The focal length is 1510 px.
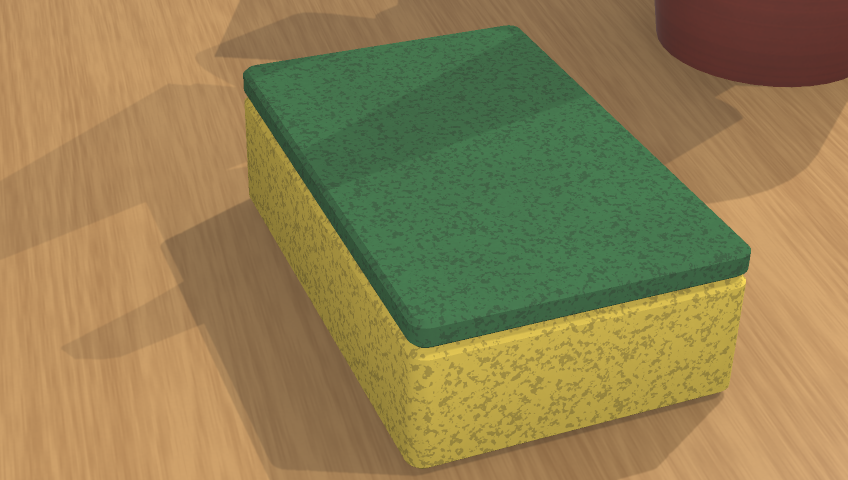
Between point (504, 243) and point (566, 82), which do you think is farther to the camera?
point (566, 82)

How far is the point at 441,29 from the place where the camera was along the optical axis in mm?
445

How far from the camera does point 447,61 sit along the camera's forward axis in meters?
0.349

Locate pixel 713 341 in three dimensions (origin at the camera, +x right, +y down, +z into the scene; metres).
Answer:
(0.056, 0.020, 0.293)

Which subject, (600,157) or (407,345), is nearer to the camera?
(407,345)

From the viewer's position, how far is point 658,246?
285mm

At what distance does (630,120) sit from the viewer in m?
0.400

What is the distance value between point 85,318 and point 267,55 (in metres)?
0.130

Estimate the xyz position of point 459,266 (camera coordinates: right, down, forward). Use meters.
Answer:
(0.007, 0.005, 0.278)

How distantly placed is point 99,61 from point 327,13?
7.1 centimetres

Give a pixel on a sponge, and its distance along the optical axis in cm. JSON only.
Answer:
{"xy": [488, 241], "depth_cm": 28.5}

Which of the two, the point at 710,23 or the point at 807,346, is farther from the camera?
the point at 710,23

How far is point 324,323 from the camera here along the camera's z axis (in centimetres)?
31.8

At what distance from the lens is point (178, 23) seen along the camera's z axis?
0.445 metres

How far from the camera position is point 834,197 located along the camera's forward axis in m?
0.369

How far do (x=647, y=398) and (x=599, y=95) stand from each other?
137 mm

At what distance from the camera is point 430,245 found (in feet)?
0.930
